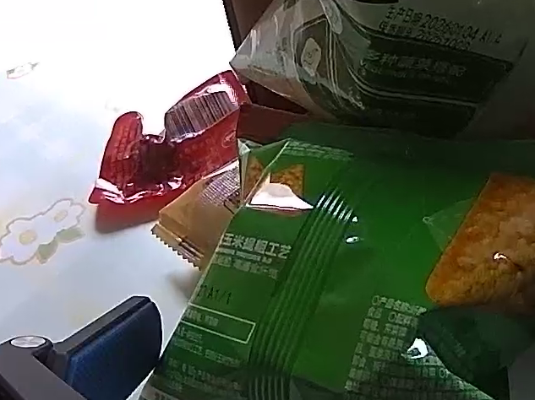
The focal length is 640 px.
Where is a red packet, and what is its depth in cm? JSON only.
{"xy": [144, 170], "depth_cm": 26.7}
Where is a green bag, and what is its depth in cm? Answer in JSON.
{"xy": [369, 295], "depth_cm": 11.4}
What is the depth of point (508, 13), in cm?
14.1
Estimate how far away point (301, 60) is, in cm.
19.5
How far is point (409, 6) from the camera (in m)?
0.138
